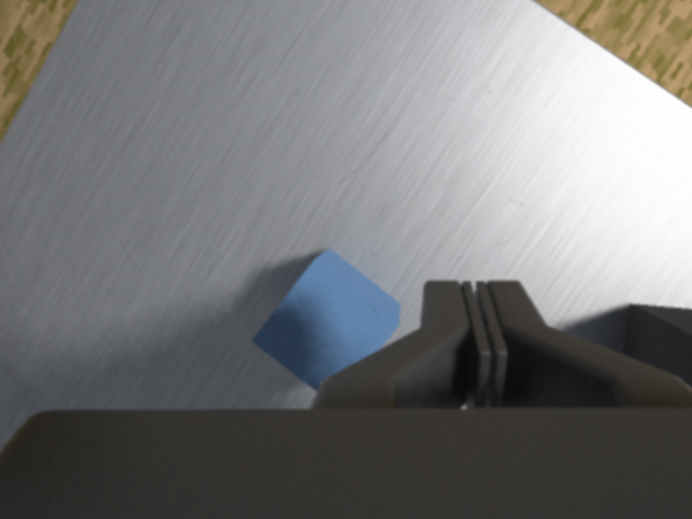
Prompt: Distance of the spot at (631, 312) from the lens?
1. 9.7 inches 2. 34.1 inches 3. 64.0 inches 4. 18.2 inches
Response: 1

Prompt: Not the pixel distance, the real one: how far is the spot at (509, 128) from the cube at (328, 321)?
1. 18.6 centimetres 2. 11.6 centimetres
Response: 2

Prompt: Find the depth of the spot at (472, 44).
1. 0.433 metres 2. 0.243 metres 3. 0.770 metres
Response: 2

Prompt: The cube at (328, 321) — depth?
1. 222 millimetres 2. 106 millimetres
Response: 1

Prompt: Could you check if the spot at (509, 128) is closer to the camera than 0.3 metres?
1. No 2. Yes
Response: 2

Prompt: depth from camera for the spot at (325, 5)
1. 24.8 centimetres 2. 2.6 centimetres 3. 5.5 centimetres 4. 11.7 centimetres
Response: 1

